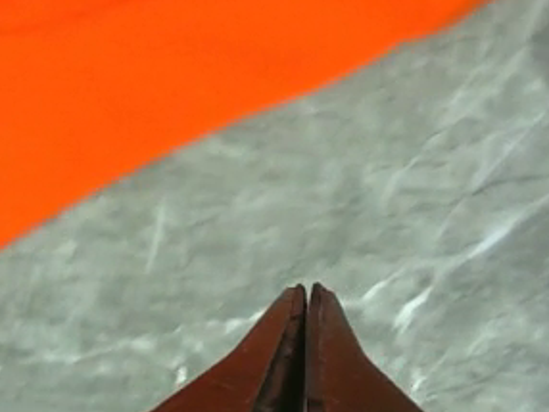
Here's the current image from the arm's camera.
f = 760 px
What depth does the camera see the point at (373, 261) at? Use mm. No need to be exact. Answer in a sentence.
I'd say 267 millimetres.
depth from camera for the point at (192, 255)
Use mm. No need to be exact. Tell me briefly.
About 270 millimetres from the camera.
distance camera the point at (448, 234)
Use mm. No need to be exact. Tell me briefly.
About 261 millimetres from the camera.
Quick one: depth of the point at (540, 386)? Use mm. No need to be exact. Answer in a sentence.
That's 287 millimetres.
